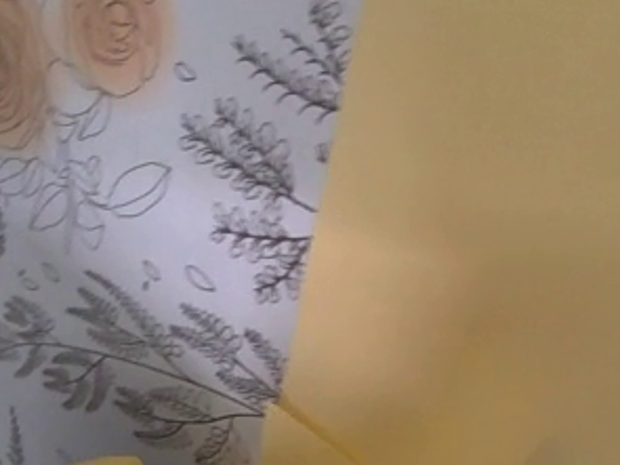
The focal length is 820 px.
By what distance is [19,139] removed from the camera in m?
0.174

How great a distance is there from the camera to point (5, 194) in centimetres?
18.4

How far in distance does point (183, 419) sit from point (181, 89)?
0.066 m

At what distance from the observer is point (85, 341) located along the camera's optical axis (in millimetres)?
179

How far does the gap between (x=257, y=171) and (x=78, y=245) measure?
5.6cm

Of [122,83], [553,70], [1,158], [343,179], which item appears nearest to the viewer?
[553,70]

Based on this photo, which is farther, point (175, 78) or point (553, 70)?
point (175, 78)

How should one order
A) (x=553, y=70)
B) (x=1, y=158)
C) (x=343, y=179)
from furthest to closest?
(x=1, y=158) > (x=343, y=179) > (x=553, y=70)

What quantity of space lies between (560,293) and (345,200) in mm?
35

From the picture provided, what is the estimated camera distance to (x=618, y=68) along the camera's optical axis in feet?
0.298

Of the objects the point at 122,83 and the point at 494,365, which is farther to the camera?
the point at 122,83

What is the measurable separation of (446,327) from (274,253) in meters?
0.033

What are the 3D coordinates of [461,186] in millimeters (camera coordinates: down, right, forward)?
(-6, 20, 108)

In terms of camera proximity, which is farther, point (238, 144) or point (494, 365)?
point (238, 144)

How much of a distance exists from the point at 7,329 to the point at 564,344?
0.464 feet

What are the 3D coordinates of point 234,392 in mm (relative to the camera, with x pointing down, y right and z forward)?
(29, -14, 151)

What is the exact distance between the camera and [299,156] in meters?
0.126

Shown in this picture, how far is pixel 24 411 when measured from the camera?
205mm

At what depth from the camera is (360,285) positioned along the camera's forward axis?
125 mm

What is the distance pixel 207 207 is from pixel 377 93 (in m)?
0.042

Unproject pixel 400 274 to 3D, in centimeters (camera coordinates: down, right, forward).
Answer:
(0.6, 1.3, 11.9)

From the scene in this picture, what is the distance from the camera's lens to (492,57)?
0.330 ft

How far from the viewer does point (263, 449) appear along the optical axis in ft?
0.493
